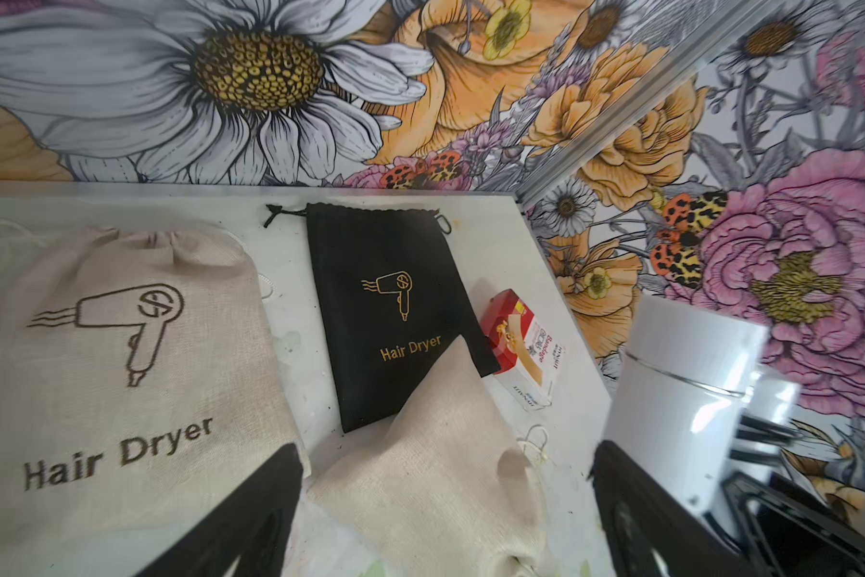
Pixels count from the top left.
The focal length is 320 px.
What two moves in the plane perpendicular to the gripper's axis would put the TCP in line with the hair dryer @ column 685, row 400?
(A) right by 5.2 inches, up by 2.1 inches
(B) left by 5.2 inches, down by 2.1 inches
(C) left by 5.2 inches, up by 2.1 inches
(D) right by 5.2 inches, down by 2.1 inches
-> D
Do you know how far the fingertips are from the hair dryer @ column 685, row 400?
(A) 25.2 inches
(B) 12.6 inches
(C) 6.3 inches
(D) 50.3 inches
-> C
